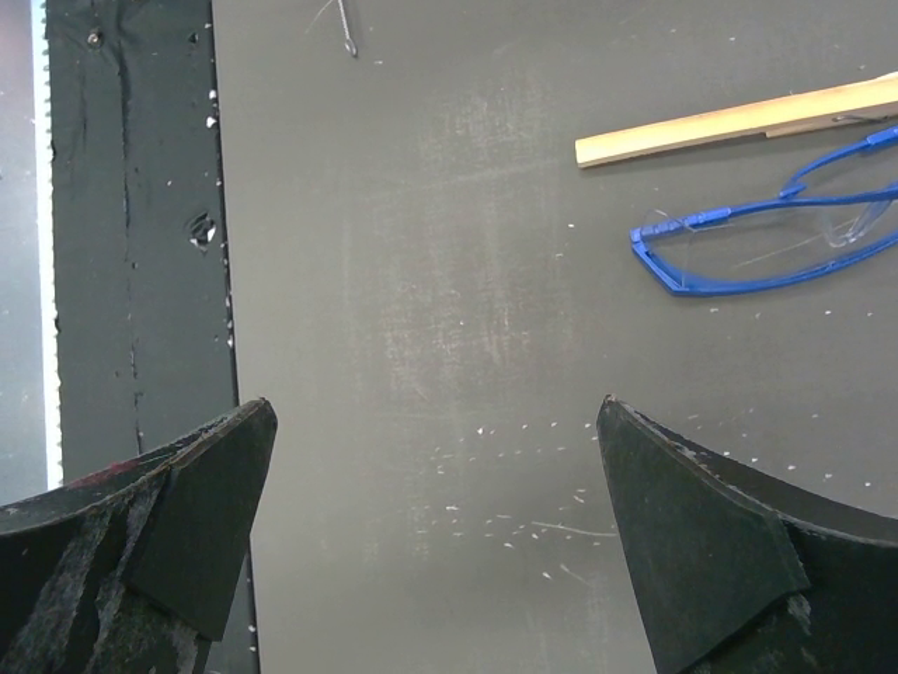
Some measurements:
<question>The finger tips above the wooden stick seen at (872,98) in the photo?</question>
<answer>No.</answer>
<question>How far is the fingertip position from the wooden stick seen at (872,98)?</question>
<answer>Roughly 9.4 inches.</answer>
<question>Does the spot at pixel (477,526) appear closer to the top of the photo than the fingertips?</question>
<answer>No.</answer>
